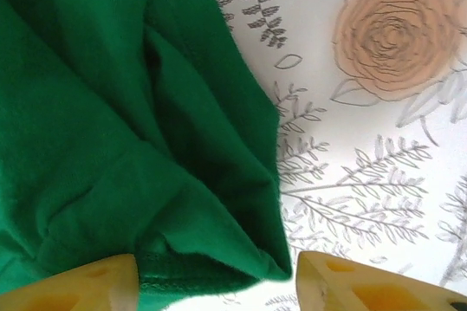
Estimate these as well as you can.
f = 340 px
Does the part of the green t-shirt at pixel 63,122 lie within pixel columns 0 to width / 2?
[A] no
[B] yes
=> [B] yes
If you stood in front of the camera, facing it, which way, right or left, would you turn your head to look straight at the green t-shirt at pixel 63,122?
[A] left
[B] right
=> [B] right
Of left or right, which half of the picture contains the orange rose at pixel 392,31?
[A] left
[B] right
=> [B] right
